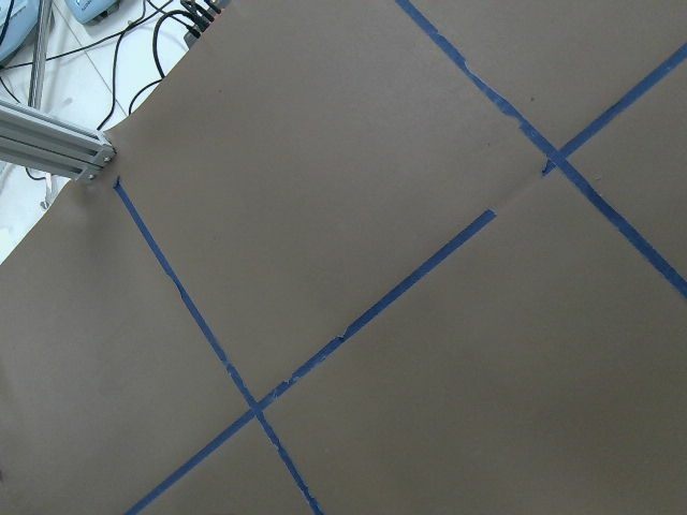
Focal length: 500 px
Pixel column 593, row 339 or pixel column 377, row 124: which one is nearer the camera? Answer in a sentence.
Between pixel column 593, row 339 and pixel column 377, row 124, the one that comes first in depth is pixel column 593, row 339.

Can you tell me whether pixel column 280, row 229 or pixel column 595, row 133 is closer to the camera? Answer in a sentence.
Measured from the camera, the closer of pixel column 280, row 229 and pixel column 595, row 133 is pixel column 595, row 133.

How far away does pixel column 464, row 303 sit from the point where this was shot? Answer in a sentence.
Relative to the camera, pixel column 464, row 303 sits at a depth of 46.7 cm.

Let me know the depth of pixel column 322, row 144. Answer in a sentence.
Pixel column 322, row 144 sits 53.7 cm from the camera.

